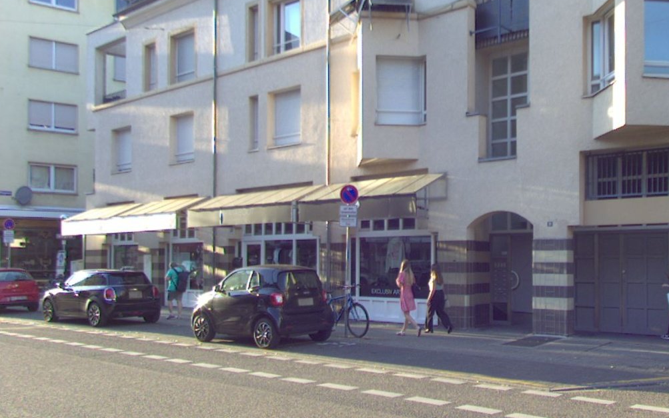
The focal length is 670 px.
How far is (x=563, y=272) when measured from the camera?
13.4 m

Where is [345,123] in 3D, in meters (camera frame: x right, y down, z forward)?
(0.33, -2.22, 17.98)

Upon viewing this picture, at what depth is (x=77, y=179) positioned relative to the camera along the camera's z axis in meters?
36.1

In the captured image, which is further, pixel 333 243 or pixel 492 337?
pixel 333 243

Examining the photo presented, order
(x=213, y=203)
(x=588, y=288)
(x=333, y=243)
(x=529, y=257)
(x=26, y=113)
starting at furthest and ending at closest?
(x=26, y=113) → (x=213, y=203) → (x=333, y=243) → (x=529, y=257) → (x=588, y=288)

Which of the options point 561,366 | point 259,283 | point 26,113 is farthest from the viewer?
point 26,113

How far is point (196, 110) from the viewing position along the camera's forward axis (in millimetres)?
22834

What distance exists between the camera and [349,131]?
1792 centimetres

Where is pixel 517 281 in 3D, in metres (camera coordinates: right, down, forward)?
(4.43, 1.71, 15.68)

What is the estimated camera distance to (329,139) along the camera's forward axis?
18.3 metres

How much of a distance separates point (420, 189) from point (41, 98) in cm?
2589

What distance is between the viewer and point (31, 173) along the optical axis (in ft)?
116

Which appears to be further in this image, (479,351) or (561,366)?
(479,351)

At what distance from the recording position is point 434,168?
1587 cm

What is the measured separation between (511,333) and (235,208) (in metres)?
10.4

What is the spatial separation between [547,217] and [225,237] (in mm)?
10978

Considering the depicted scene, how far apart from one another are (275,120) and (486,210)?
8113 millimetres

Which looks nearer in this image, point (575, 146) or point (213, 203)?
point (575, 146)

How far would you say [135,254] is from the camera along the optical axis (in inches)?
1032

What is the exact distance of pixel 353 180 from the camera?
17860 mm

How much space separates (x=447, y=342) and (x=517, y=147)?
4437mm

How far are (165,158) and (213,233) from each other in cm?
385

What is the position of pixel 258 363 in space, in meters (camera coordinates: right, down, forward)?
(-1.21, 2.44, 10.86)
